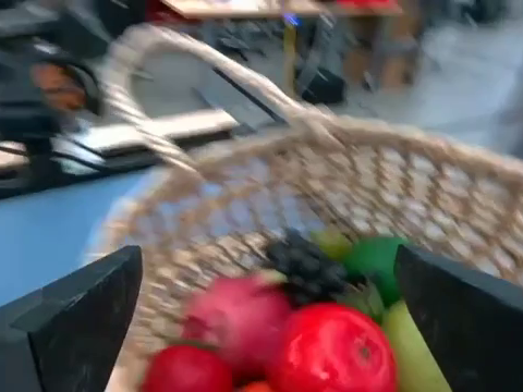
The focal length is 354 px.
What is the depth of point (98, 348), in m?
0.080
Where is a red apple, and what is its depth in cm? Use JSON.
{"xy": [336, 348], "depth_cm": 20.2}
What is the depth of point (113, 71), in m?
0.248
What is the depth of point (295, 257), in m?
0.284
